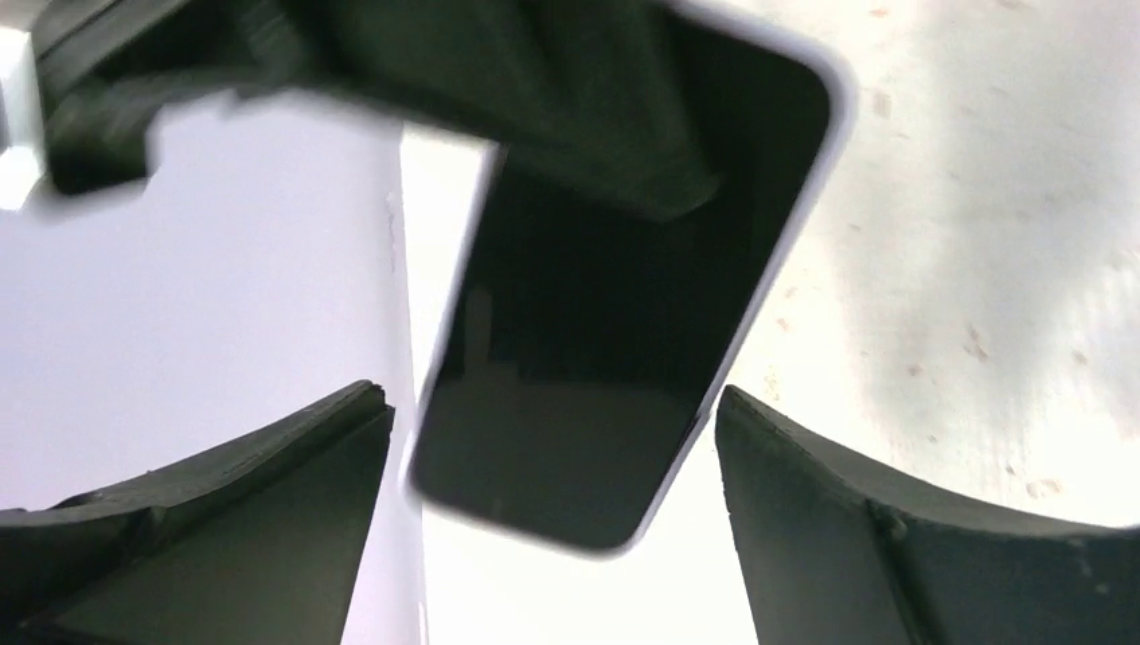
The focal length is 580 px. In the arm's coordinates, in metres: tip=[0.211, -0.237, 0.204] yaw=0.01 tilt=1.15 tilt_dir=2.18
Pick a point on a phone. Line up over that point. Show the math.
Phone: pixel (605, 376)
Where the gripper would land: (560, 394)
Offset right in the picture ≈ 0.009 m
Offset up in the picture ≈ 0.005 m
Picture right, in the arm's axes = (cos(yaw), sin(yaw)) = (cos(0.01), sin(0.01)) = (1.000, 0.010)
Picture up, in the arm's axes = (-sin(yaw), cos(yaw)) = (-0.010, 1.000)
Move = offset right × picture right + offset up × picture up = 0.009 × (1.000, 0.010) + 0.005 × (-0.010, 1.000) = (0.009, 0.005) m
Target = tip + move = (0.211, -0.237) + (0.009, 0.005) = (0.220, -0.232) m
Length of the move = √(0.009² + 0.005²) = 0.010 m
Lined up before moving (within 0.02 m)? 0.010 < 0.02, so yes
